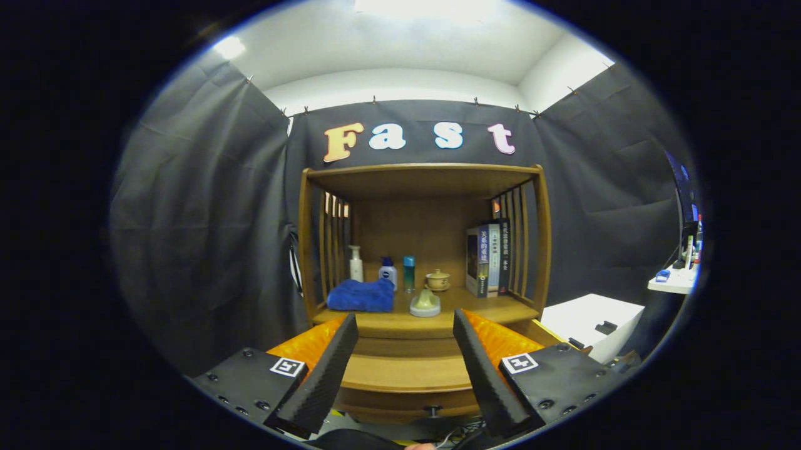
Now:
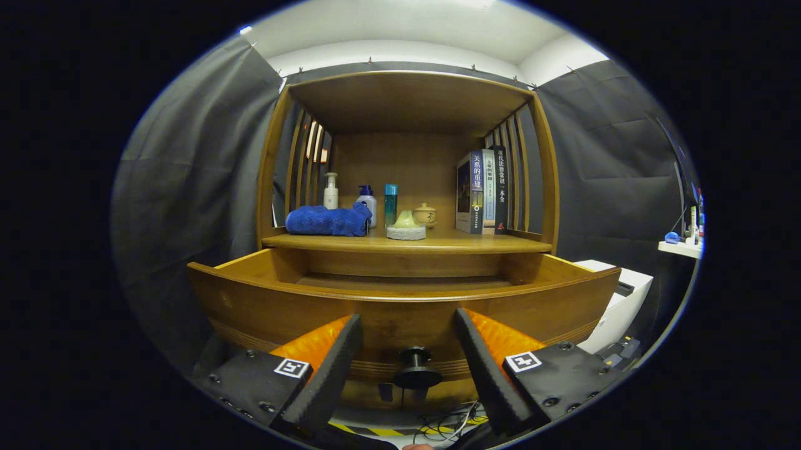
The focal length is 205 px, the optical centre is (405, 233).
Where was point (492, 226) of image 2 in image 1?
[495, 290]
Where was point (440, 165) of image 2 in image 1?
[451, 229]
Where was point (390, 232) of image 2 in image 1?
[413, 311]
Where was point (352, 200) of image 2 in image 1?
[375, 269]
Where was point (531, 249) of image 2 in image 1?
[521, 318]
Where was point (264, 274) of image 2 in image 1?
hidden
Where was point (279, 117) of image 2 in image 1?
[305, 211]
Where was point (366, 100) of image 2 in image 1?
[382, 184]
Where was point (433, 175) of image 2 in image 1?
[445, 239]
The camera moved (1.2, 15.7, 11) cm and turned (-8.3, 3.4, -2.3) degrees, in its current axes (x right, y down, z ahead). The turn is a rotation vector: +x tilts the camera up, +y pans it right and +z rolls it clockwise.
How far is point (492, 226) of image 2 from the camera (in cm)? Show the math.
Match in image 1: (495, 290)
Lens distortion: too large to triangulate
Depth by eye ~ 52.5 cm
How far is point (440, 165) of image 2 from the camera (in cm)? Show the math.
Match in image 1: (451, 229)
Lens distortion: too large to triangulate
Depth by eye ~ 68.5 cm
